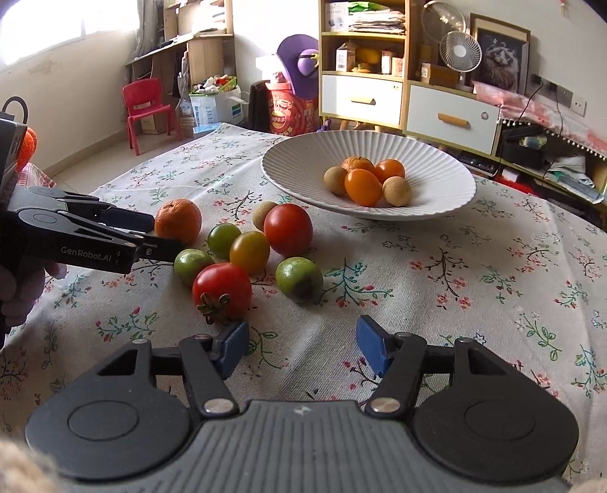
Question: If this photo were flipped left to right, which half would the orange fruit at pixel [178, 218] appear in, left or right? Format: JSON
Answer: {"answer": "right"}

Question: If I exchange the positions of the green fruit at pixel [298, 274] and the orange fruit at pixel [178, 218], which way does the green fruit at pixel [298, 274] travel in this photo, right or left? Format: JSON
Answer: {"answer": "left"}

